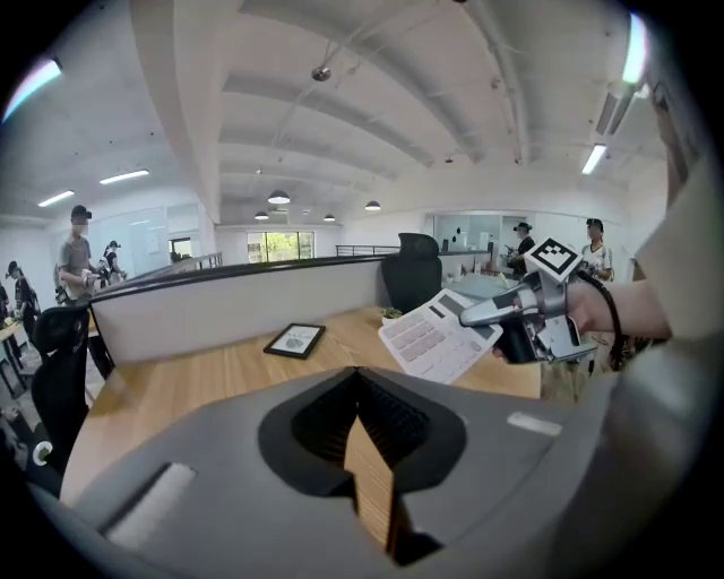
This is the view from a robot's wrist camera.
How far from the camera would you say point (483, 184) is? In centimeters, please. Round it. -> 392 centimeters
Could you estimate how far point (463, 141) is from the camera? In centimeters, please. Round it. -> 291 centimeters
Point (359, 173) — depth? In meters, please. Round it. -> 5.34 meters
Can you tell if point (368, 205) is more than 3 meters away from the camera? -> Yes
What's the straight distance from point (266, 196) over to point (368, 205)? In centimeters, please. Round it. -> 401 centimeters
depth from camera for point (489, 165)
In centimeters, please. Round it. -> 361 centimeters
